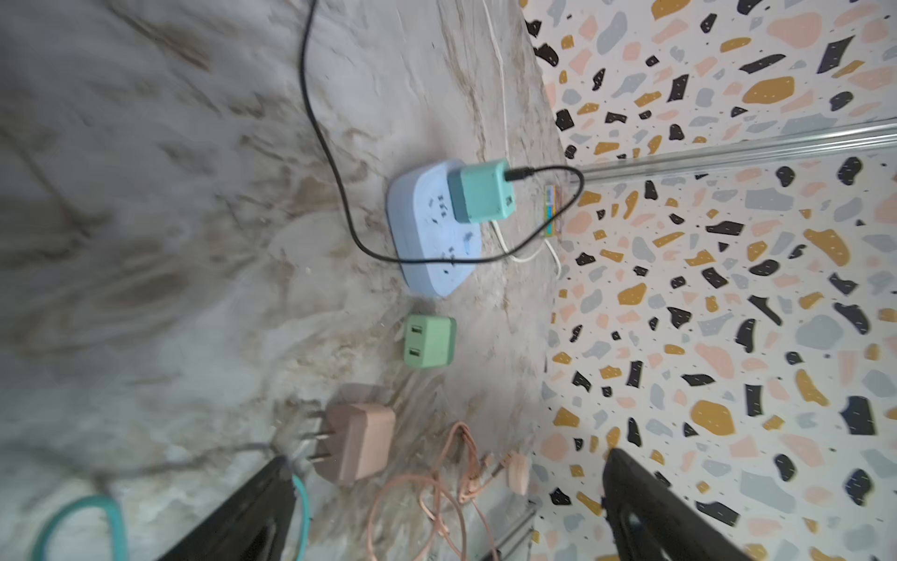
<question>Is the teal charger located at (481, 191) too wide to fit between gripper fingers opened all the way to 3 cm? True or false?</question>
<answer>True</answer>
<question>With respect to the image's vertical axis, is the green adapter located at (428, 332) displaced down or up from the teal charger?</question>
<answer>Down</answer>
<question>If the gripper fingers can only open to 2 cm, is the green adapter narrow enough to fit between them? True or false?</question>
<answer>False</answer>
